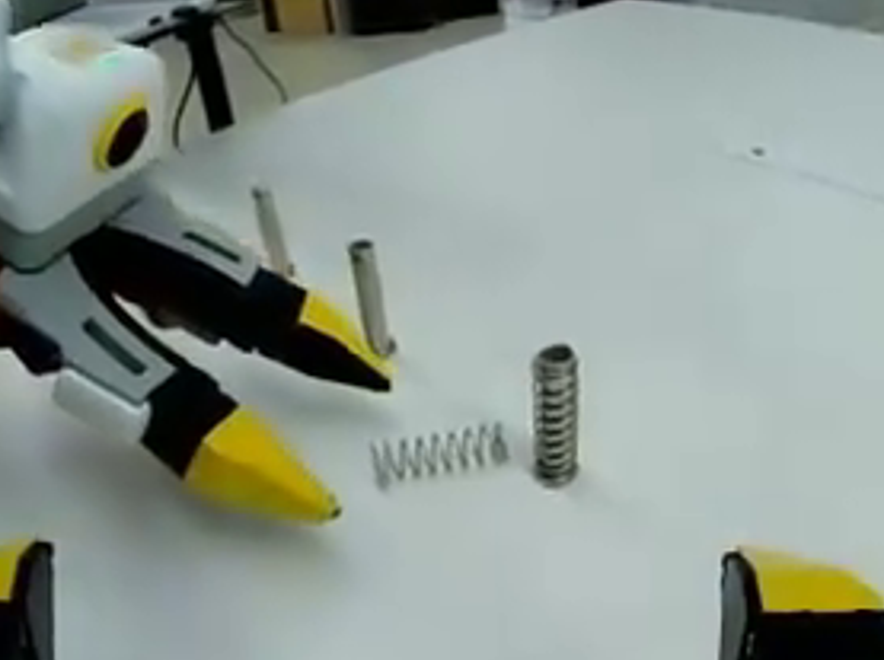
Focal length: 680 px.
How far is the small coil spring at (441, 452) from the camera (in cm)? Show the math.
Real size ≈ 5.2 cm
Opposite edges: (376, 465), (504, 441)
Size in the image = sqrt((504 - 376)^2 + (465 - 441)^2) = 130 px
Distance from the camera = focal length * real size / size in the image = 680 * 5.2 / 130 = 27.2 cm
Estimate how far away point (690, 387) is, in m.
0.264
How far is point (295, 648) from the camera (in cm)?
19.2
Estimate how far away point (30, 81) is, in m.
0.181
